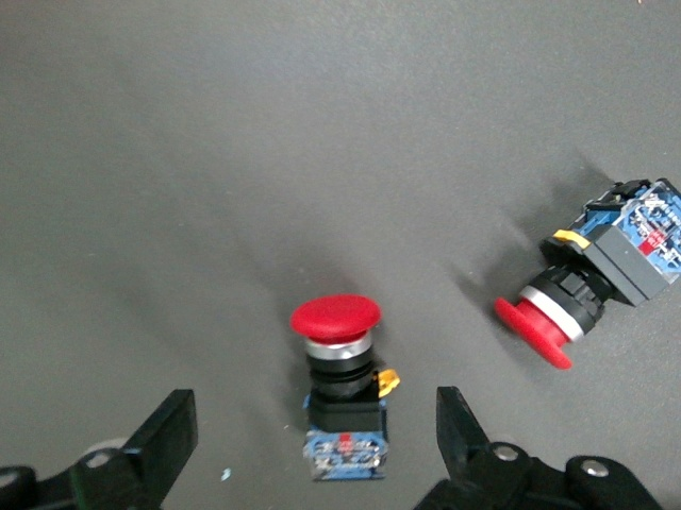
What distance is there between the red-capped button at [341, 394] and point [432, 177]? Use a full sentence.
The Euclidean distance from the red-capped button at [341, 394] to point [432, 177] measures 10.1 centimeters.
How far into the scene is point [378, 81], counting from the camera? Tell me briefly.
The depth of point [378, 81] is 17.6 centimeters.
Compute the depth of the red-capped button at [341, 394] in camera coordinates. Use a full sentence.
From the viewpoint of this photo, the red-capped button at [341, 394] is 17.0 centimeters away.
Which is the far one, point [85, 252] or point [461, 495]? Use a full sentence.
Of the two, point [85, 252] and point [461, 495], the farther is point [85, 252].
So how far away from us is point [418, 351] in this picture? Tell me briefly.
The distance from the camera to point [418, 351] is 19.4 centimeters.
Tell me the distance between point [378, 81] and point [418, 351]. Use a full sentence.
A string stretched from point [378, 81] to point [418, 351] would measure 12.3 centimeters.
Looking at this photo, what's the depth of point [510, 292]? Tell me briefly.
The camera's distance to point [510, 292] comes out to 18.7 centimeters.
How far does point [230, 28] lie from the point of view of this shot? Use a full sentence.
The estimated depth of point [230, 28] from the camera is 17.7 centimeters.
